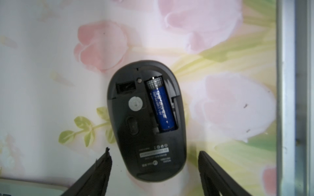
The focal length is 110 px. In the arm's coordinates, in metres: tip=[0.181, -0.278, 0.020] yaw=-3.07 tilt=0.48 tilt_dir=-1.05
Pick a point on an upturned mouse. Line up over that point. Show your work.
Upturned mouse: at (144, 119)
Going straight down, the gripper lands at: (154, 157)
Gap right in the image ≈ -0.005 m
Gap up in the image ≈ 0.034 m
Image right, in the arm's axes = (cos(yaw), sin(yaw)) = (cos(-3.07), sin(-3.07)) = (-0.997, -0.072)
Image up, in the arm's axes = (-sin(yaw), cos(yaw)) = (0.072, -0.997)
Move = gap right × image right + gap up × image up = -0.005 × (-0.997, -0.072) + 0.034 × (0.072, -0.997) = (0.007, -0.034) m
New position = tip + move = (0.181, -0.278) + (0.007, -0.034) = (0.188, -0.312) m
Distance to move = √(0.007² + (-0.034)²) = 0.035 m
Already lined up (within 0.02 m)? 0.035 ≥ 0.02, so no
